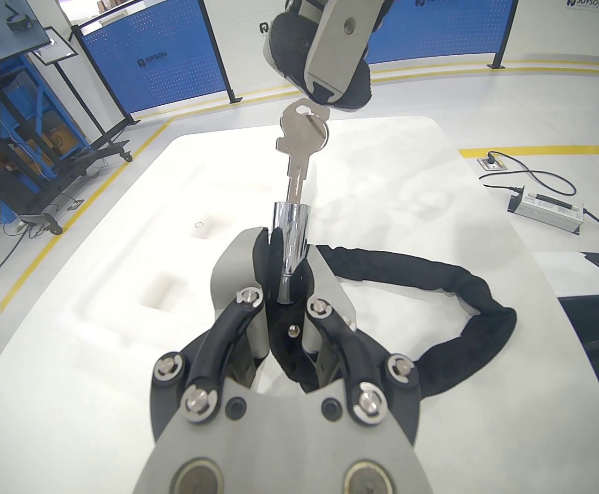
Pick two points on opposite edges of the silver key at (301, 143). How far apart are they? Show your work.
True size ~ 4.9 cm
Edges: (292, 202), (308, 99)
Size in pixels = sqrt((308 - 292)**2 + (202 - 99)**2) = 104 px
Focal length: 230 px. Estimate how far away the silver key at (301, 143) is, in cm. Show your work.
Depth = focal length * true size / size in pixels = 230 * 4.9 / 104 = 10.8 cm
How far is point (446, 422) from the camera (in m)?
0.152
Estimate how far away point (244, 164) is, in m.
0.355
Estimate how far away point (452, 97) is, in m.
1.821
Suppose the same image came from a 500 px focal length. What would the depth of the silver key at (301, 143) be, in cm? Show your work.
Depth = focal length * true size / size in pixels = 500 * 4.9 / 104 = 23.6 cm
